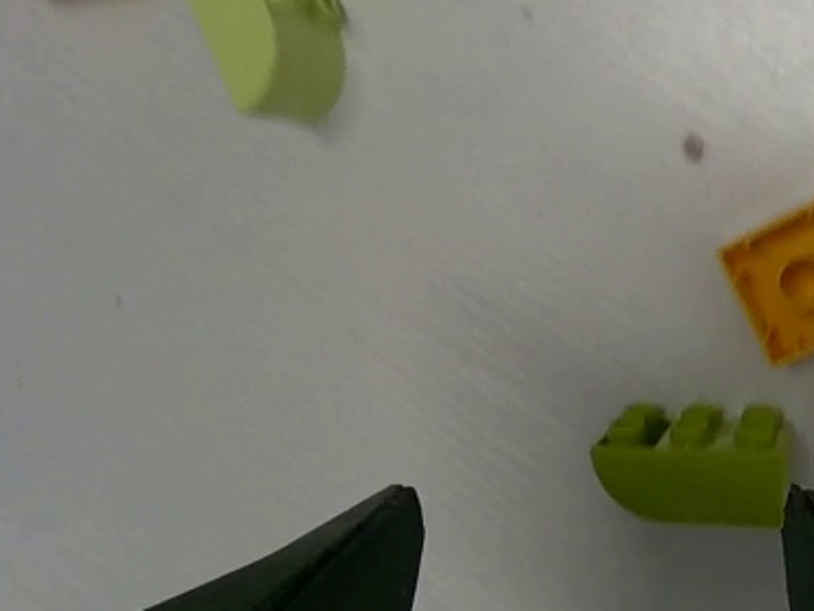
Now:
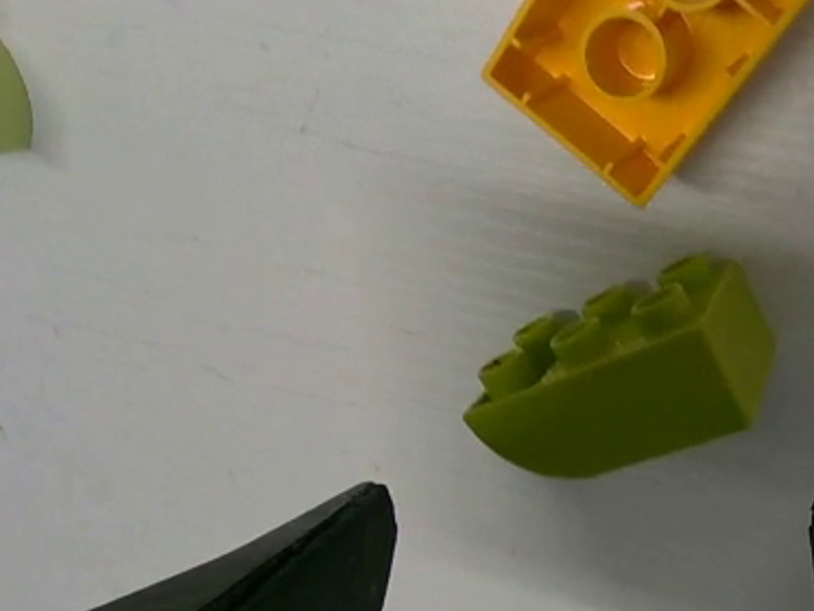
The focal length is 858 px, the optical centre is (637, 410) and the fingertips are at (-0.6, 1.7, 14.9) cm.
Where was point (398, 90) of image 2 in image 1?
[623, 221]
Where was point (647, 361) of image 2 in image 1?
[732, 461]
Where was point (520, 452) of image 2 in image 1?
[619, 490]
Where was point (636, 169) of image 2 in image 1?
[774, 345]
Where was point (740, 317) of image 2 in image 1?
[786, 459]
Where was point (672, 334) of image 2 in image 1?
[754, 452]
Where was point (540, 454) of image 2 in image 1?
[633, 496]
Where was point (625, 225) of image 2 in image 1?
[730, 371]
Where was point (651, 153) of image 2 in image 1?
[783, 340]
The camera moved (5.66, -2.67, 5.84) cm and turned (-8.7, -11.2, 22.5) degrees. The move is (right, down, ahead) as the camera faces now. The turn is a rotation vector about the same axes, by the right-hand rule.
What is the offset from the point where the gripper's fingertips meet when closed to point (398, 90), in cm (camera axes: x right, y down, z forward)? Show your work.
In image 1: (623, 221)
Lens distortion: small
Corrected for the turn = (623, 221) rotated by (8.7, 11.2, -22.5) degrees = (689, 67)
Disparity in x = 689 − 398 = 291 px
Pixels from centre = 689 − 637 = 52 px
Depth = (focal length × move right − pixels from centre × move ahead) / disparity = (858 × 5.66 − 52 × 5.84) / 291 = (4856.28 − 303.68) / 291 = 4552.6 / 291 = 15.6 cm
Right of the camera = (x − centre x) × depth / focal length = (398 − 637) × 15.6 / 858 = -4.3 cm
Down from the camera = (y − centre y) × depth / focal length = (90 − 410) × 15.6 / 858 = -5.8 cm
From the fingertips = (right, down, depth) − fingertips = (-4.3, -5.8, 15.6) − (-0.6, 1.7, 14.9) = (-3.7, -7.5, 0.7) cm
Between the fingers? no
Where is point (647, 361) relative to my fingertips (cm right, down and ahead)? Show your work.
In image 1: (732, 461)
Lens distortion: small
Corrected for the turn = (732, 461) rotated by (8.7, 11.2, -22.5) degrees = (892, 257)
Disparity in x = 892 − 647 = 245 px
Pixels from centre = 892 − 637 = 255 px
Depth = (focal length × move right − pixels from centre × move ahead) / disparity = (858 × 5.66 − 255 × 5.84) / 245 = (4856.28 − 1489.2) / 245 = 3367.08 / 245 = 13.7 cm
Right of the camera = (x − centre x) × depth / focal length = (647 − 637) × 13.7 / 858 = 0.2 cm
Down from the camera = (y − centre y) × depth / focal length = (361 − 410) × 13.7 / 858 = -0.8 cm
From the fingertips = (right, down, depth) − fingertips = (0.2, -0.8, 13.7) − (-0.6, 1.7, 14.9) = (0.8, -2.5, -1.2) cm
Between the fingers? no
